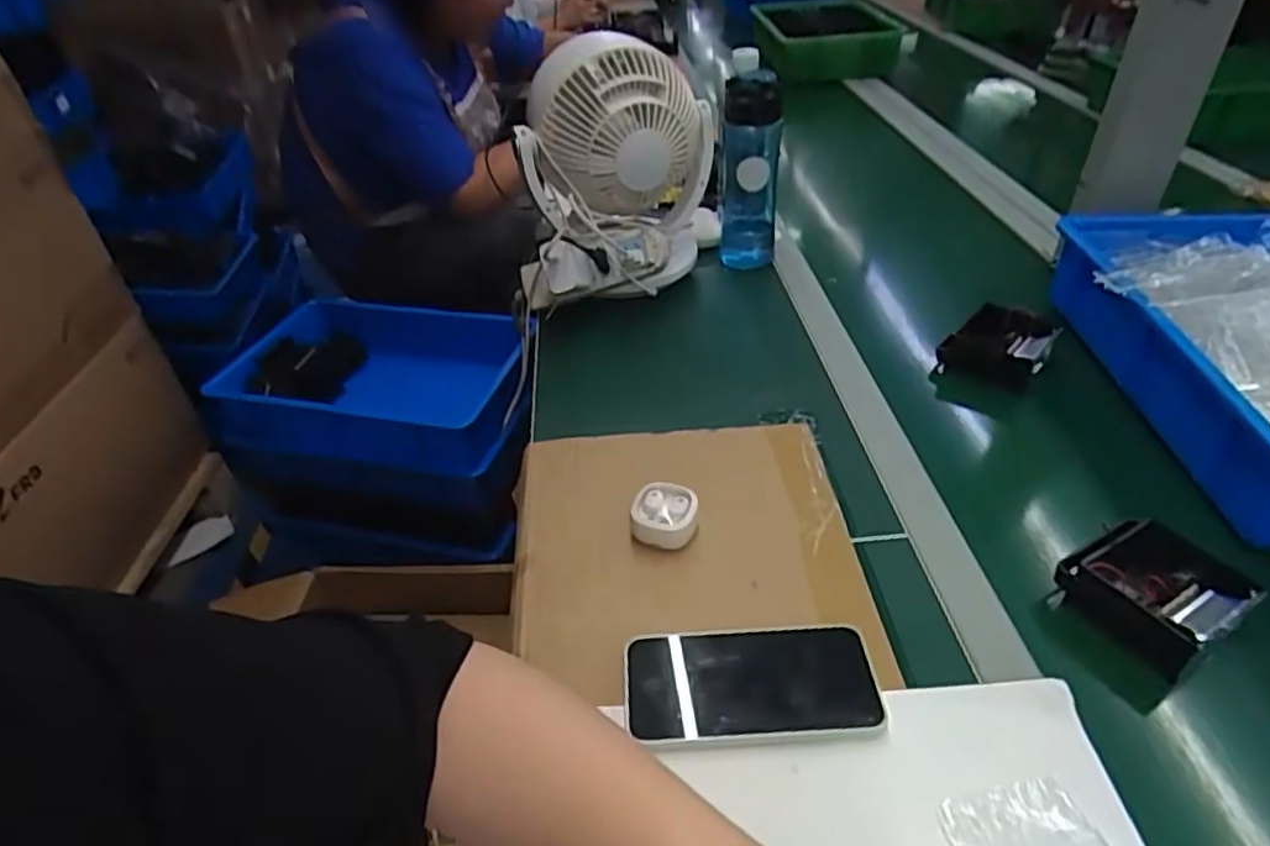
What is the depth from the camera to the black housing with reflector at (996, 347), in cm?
74.9
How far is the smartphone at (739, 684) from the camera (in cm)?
46.0
